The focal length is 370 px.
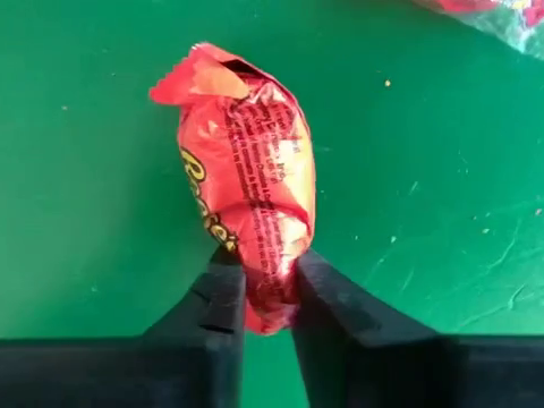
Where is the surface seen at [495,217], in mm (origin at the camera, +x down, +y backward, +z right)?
(4, -105, 60)

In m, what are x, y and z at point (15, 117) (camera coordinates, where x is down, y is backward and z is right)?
(-0.026, -0.102, -0.076)

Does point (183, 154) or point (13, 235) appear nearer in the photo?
point (183, 154)

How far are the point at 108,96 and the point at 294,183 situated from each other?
5.8 cm

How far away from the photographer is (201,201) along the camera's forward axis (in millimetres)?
89

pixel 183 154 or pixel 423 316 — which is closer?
pixel 183 154

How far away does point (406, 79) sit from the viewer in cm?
9.6

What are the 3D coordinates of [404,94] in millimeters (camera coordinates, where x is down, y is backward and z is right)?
(-28, -97, 34)

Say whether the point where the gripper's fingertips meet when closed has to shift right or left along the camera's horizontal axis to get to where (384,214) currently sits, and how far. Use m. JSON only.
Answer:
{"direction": "right", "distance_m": 0.030}

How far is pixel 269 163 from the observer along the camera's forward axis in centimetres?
8.4

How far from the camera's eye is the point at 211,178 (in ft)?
0.28

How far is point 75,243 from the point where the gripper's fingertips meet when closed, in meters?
0.06

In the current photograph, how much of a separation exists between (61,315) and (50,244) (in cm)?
2.6

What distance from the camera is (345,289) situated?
77 mm

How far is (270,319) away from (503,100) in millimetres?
80

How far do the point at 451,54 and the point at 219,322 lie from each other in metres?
0.09

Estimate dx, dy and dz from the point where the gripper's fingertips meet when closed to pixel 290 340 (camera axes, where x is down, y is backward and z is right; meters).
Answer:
(0.025, -0.007, 0.005)

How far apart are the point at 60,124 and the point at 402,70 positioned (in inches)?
3.75

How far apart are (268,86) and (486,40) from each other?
5.6 cm

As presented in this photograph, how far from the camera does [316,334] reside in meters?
0.08

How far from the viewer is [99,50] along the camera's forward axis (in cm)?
9.6

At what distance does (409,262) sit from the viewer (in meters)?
0.11

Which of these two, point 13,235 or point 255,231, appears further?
point 13,235

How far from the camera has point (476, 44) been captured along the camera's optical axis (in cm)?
9.4

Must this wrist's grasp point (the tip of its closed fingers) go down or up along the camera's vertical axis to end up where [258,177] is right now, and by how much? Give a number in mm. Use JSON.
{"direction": "up", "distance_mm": 24}
